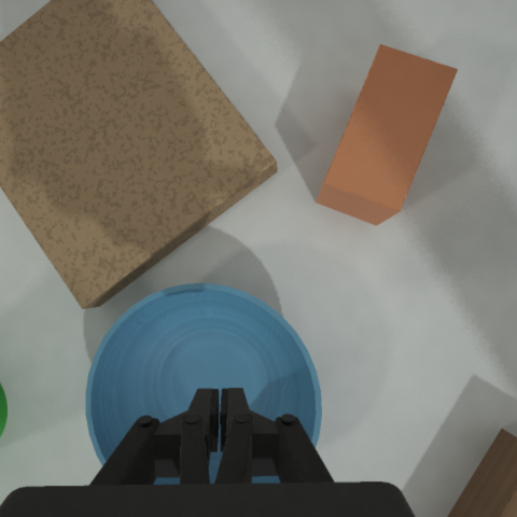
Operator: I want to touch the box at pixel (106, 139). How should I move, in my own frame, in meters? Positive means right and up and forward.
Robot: -0.070, 0.112, 0.101
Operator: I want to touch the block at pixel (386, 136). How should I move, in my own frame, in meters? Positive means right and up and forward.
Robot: 0.078, 0.108, 0.054
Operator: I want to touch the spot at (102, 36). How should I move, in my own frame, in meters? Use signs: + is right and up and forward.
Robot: -0.073, 0.173, 0.116
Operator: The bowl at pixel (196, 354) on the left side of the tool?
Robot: yes
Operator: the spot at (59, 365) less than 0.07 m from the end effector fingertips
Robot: no
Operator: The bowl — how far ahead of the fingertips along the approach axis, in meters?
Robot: 0.084
